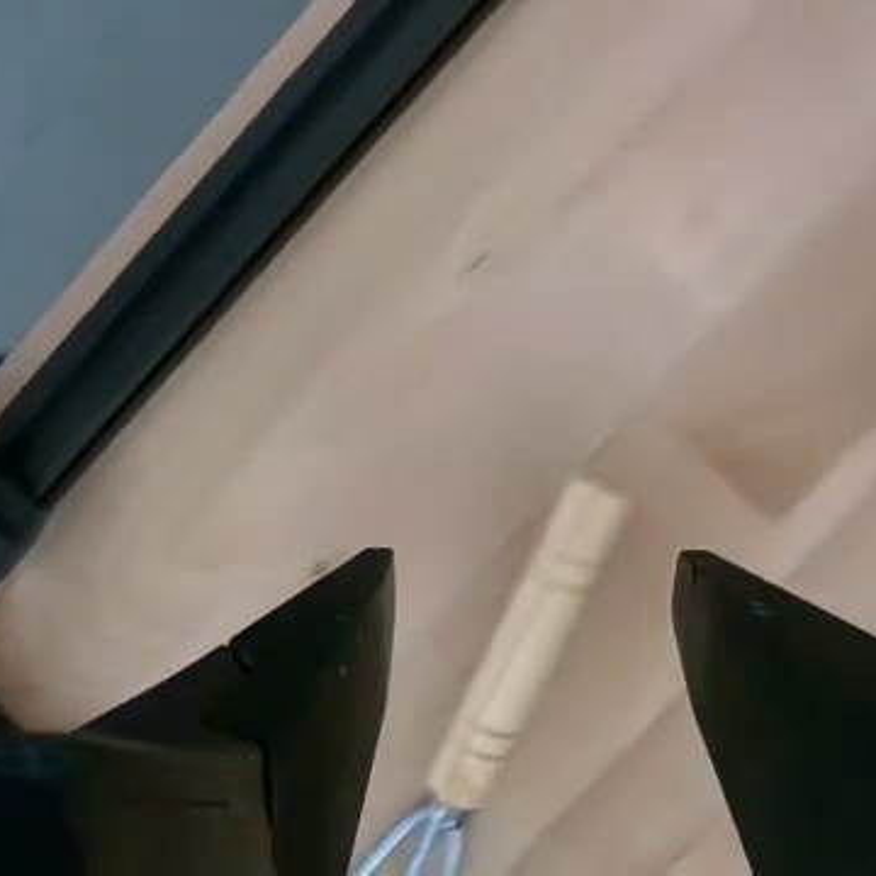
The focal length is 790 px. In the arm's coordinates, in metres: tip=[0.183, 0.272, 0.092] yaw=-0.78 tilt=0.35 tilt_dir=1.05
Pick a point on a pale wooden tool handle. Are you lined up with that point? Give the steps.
Pale wooden tool handle: pixel (590, 512)
Spot straight below the gripper: (534, 512)
Gap right in the picture ≈ 0.015 m
Gap up in the picture ≈ 0.001 m
Picture right, in the arm's axes = (cos(yaw), sin(yaw)) = (cos(-0.78), sin(-0.78)) = (0.711, -0.703)
Picture up, in the arm's axes = (-sin(yaw), cos(yaw)) = (0.703, 0.711)
Move = gap right · picture right + gap up · picture up = 0.015 · (0.711, -0.703) + 0.001 · (0.703, 0.711) = (0.011, -0.010) m
New position = tip + move = (0.183, 0.272) + (0.011, -0.010) = (0.194, 0.262) m
Distance to move = √(0.011² + (-0.010)²) = 0.015 m
Lined up (within 0.02 m)? 0.015 < 0.02, so yes
